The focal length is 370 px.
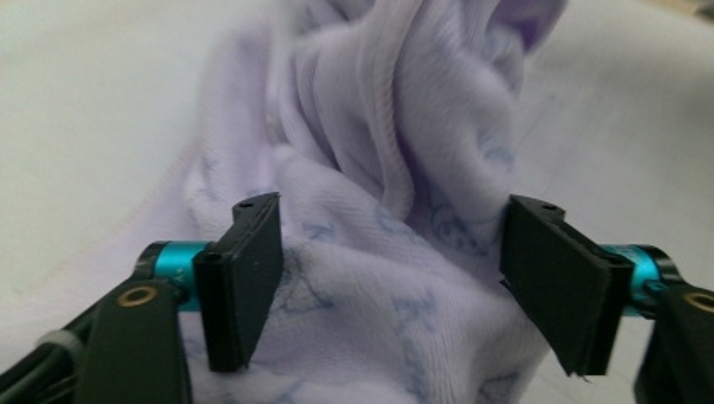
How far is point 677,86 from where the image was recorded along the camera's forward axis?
0.809ft

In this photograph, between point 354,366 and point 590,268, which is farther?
point 354,366

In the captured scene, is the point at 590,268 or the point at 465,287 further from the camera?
the point at 465,287

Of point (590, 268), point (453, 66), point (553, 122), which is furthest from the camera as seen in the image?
point (553, 122)

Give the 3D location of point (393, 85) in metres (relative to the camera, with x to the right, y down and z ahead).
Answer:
(0.010, -0.031, 0.098)

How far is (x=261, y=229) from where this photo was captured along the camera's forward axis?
0.084m

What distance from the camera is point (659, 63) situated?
0.862ft

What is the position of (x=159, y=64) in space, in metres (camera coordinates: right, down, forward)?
(-0.115, -0.080, 0.211)

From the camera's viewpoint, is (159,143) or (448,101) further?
(159,143)

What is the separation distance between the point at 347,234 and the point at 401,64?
53mm

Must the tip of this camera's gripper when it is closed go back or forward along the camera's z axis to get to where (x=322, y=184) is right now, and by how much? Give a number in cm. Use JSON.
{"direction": "forward", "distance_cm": 2.0}

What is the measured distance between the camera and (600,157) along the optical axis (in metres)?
0.199

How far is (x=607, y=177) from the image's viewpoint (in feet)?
0.625

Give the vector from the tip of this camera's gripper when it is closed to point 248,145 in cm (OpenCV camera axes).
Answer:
(-5.6, -3.1, 4.2)

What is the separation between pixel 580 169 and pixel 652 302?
14.4 cm

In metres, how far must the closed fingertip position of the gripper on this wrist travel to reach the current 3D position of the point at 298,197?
0.039

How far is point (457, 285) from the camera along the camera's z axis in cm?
9.8

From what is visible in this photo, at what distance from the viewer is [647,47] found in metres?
0.274

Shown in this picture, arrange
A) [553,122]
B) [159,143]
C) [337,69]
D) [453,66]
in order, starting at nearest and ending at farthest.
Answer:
[453,66] → [337,69] → [159,143] → [553,122]

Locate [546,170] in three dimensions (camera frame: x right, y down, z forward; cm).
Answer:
(9.8, -1.6, 18.9)

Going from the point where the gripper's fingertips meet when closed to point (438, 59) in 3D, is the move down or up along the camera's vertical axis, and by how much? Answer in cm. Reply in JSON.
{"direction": "up", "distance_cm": 4.3}

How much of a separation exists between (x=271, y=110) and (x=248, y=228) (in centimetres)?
9.7

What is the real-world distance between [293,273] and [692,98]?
0.290 m

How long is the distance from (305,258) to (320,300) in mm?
13

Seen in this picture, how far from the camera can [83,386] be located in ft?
0.151

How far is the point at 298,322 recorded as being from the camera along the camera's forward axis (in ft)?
0.327
